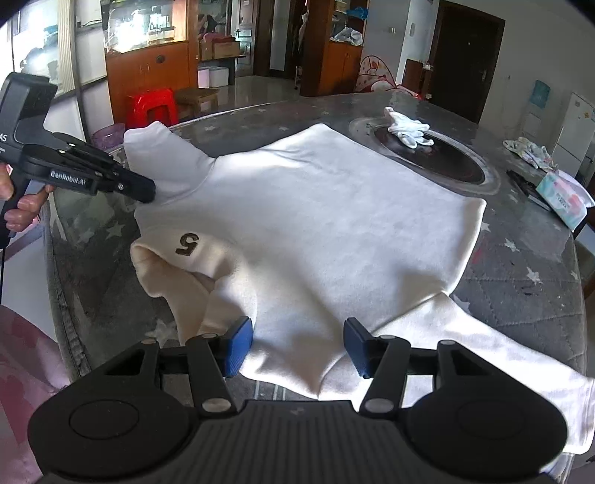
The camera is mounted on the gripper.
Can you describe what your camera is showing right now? A cream-white garment lies partly folded on a dark, star-patterned round table, with a black gripper with blue tips in front, a hand holding another black gripper at the left, and a room with wooden furniture behind.
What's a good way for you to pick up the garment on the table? Pinch a raised fold or edge of the fabric gently and lift it slowly so it doesn't snag or bunch up.
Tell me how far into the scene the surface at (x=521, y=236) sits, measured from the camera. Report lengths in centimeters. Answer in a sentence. The camera sees the surface at (x=521, y=236) at a depth of 28.7 cm.
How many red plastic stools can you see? Just one
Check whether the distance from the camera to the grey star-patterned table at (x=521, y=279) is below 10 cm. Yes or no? No.
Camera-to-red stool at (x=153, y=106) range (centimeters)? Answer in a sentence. The distance between the lens and the red stool at (x=153, y=106) is 141.0 cm.
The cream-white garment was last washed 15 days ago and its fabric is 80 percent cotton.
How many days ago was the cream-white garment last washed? It was last washed 15 days ago.
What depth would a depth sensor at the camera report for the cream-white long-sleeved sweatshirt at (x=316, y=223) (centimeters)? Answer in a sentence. The camera's distance to the cream-white long-sleeved sweatshirt at (x=316, y=223) comes out to 24.2 cm.
